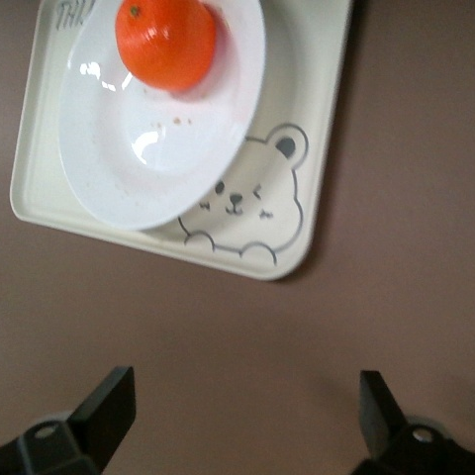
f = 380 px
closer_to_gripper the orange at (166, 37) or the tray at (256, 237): tray
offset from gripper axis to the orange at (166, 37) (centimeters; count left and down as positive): [+7, -19]
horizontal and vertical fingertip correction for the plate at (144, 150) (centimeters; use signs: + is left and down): [+11, -12]
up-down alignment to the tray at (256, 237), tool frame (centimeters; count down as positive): -5
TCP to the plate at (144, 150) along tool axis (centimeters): 20
